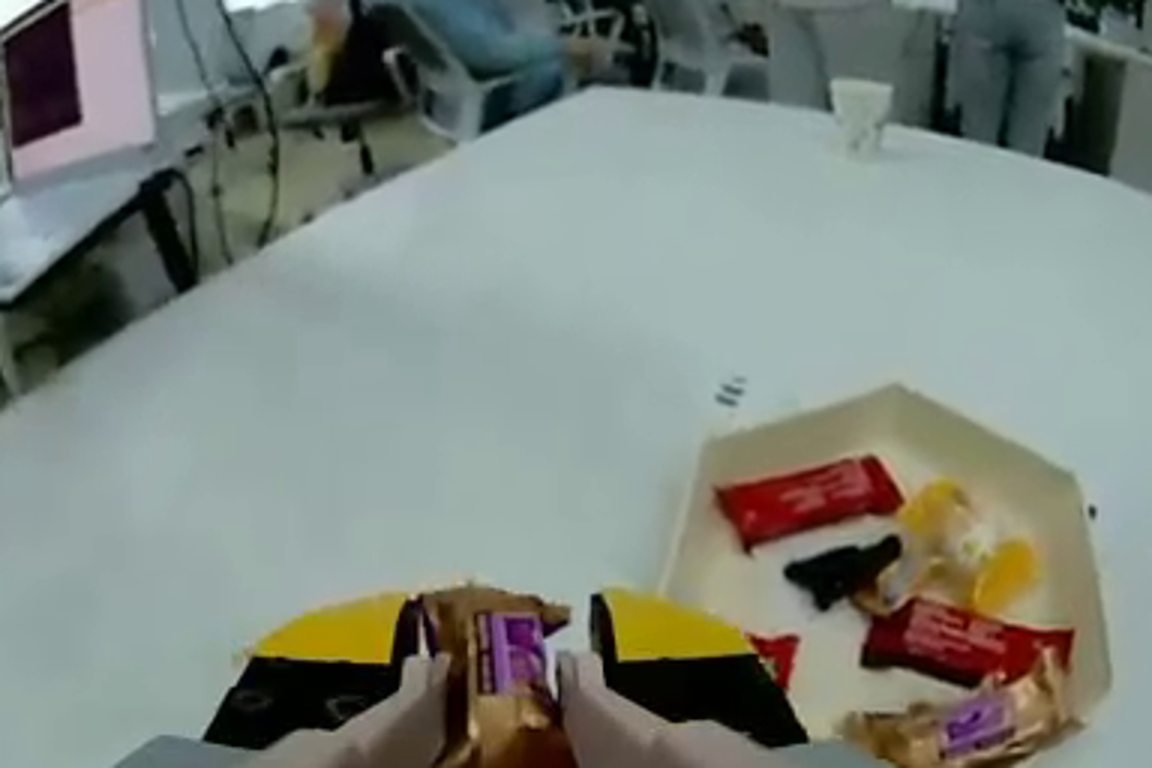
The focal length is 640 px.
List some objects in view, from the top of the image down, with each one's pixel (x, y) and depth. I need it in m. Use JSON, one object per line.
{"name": "gray office chair", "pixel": [445, 97], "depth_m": 1.858}
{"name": "white paper cup", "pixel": [862, 109], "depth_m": 0.587}
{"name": "beige octagonal tray", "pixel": [922, 442], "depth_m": 0.260}
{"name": "red candy packet", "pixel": [784, 505], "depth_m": 0.251}
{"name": "black wrapped candy", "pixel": [829, 577], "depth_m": 0.221}
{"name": "red candy packet", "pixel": [955, 646], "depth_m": 0.171}
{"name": "red candy packet", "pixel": [778, 655], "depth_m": 0.196}

